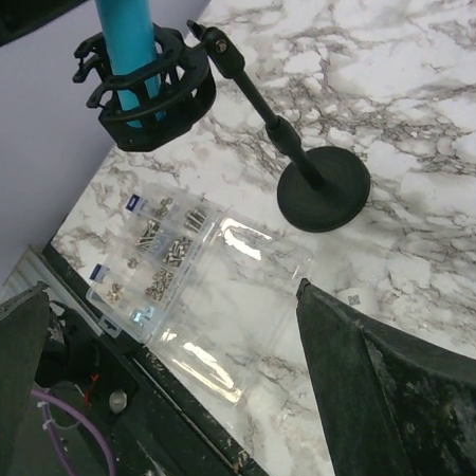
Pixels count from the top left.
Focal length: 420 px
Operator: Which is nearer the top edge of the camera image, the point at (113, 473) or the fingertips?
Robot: the fingertips
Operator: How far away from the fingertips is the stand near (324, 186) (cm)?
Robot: 38.3 centimetres
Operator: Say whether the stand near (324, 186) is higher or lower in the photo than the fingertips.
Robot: higher
